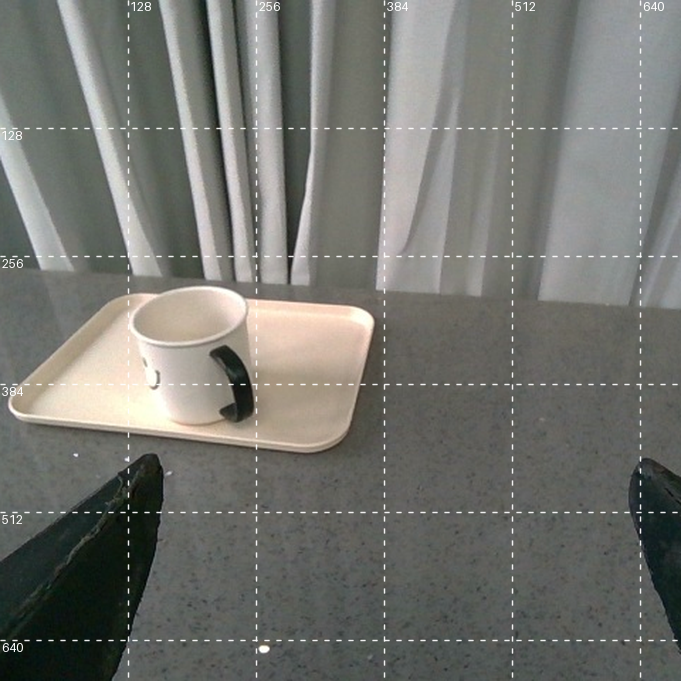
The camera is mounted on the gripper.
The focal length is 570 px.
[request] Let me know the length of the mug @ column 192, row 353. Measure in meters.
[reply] approx. 0.122 meters
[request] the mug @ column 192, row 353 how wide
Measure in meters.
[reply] approx. 0.082 meters
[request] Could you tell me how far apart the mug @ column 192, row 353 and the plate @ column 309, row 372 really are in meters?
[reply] approx. 0.141 meters
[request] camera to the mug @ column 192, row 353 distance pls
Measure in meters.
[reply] approx. 0.423 meters
